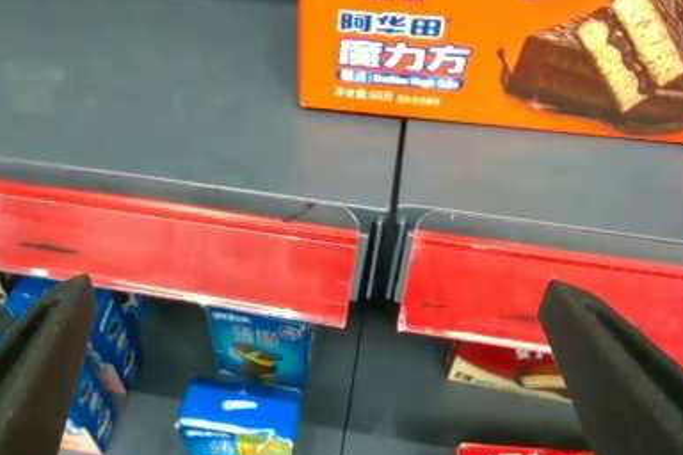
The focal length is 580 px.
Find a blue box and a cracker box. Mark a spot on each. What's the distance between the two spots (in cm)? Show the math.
Blue box: pixel (237, 423), depth ≈ 47.8 cm
Cracker box: pixel (641, 66), depth ≈ 20.7 cm
Difference across the image ≈ 24.4 cm
Depth difference = 47.8 - 20.7 = 27.1 cm
Straight-line distance = √(difference across the image² + depth difference²) = √(24.4² + 27.1²) = 36.5 cm
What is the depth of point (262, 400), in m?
0.49
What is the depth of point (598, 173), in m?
0.22
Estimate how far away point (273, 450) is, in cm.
49.2
